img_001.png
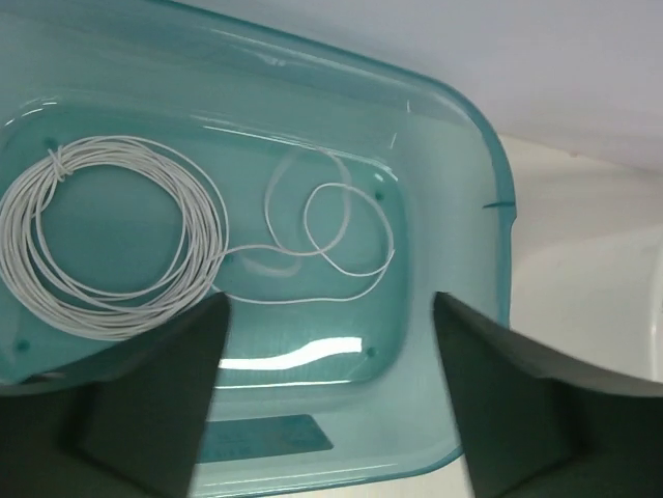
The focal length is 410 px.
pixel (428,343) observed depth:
34.5 cm
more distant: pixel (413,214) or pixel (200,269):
pixel (413,214)
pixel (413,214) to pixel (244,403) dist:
19.6 cm
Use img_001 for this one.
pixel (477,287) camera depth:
29.0 cm
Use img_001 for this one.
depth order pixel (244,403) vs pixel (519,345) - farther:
pixel (244,403)
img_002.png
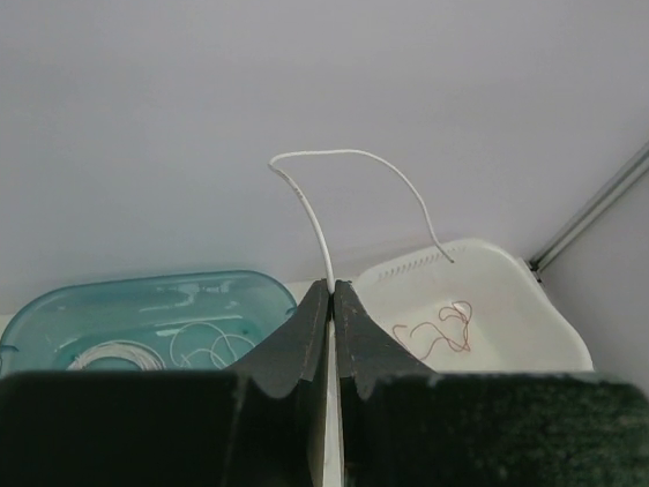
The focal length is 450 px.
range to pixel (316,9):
40.8 cm
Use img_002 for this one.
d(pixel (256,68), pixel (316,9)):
7.9 cm
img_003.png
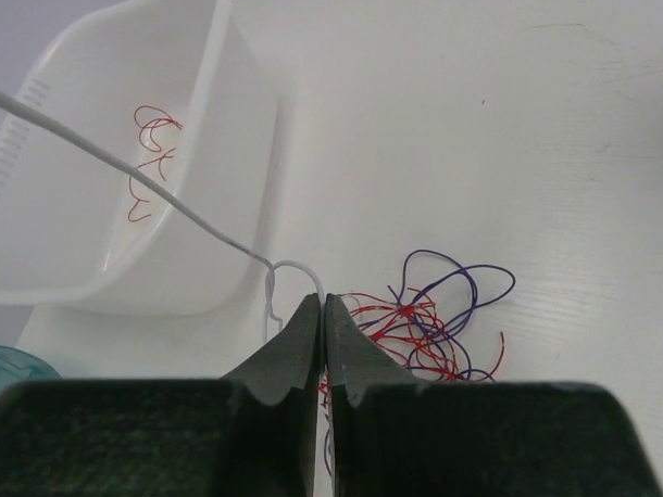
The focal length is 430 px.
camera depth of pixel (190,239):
33.0 cm
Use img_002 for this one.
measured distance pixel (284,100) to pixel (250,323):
37.3 cm
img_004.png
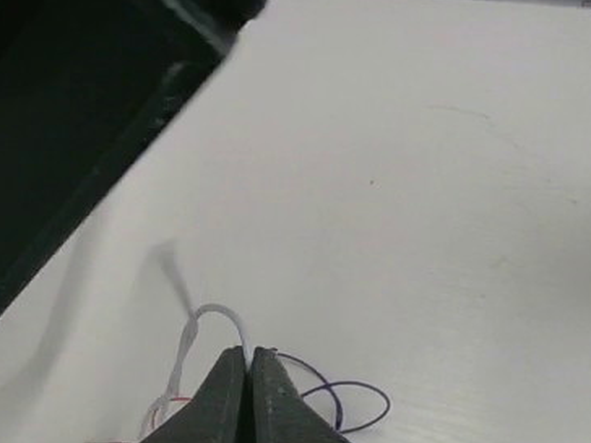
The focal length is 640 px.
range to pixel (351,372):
40.6 cm
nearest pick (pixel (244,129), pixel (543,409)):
pixel (543,409)
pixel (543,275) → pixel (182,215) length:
26.4 cm
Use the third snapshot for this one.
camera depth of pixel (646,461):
3.0 cm
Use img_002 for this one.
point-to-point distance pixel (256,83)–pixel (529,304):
56.2 cm
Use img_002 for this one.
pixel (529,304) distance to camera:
73.9 cm
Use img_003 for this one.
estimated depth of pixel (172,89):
54.9 cm
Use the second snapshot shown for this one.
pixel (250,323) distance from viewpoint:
71.8 cm
